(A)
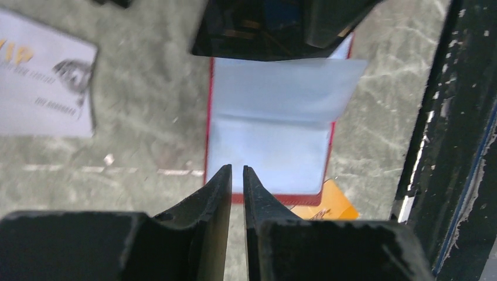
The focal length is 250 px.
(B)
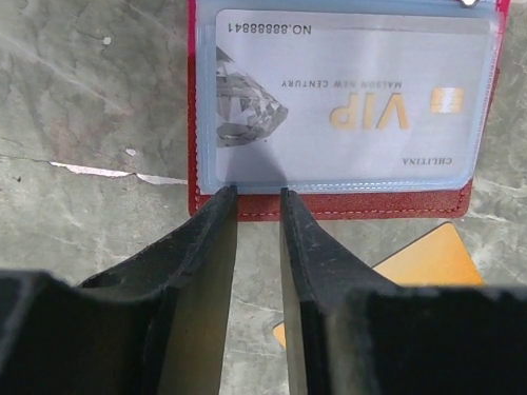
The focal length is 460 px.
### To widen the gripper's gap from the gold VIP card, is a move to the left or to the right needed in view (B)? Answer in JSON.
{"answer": "left"}

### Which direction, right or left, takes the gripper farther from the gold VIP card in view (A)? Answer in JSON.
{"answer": "right"}

